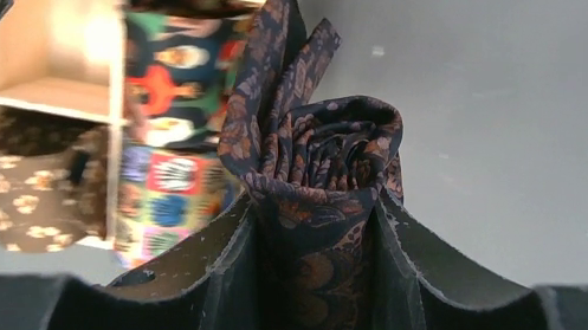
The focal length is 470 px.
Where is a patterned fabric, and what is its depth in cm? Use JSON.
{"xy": [47, 157], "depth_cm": 22.6}
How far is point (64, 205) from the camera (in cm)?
23.5
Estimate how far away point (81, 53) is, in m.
0.294
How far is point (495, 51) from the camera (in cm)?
27.3
